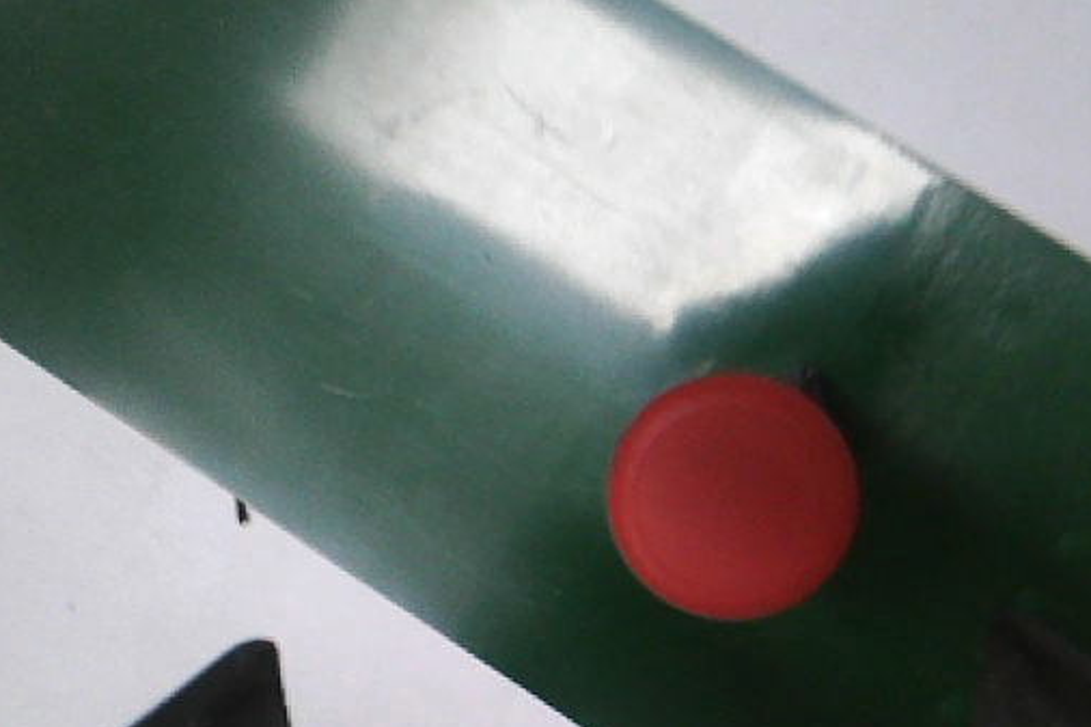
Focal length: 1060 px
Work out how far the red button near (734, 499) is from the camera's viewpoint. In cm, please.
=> About 16.6 centimeters from the camera.
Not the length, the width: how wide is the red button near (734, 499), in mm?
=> I'd estimate 40 millimeters.
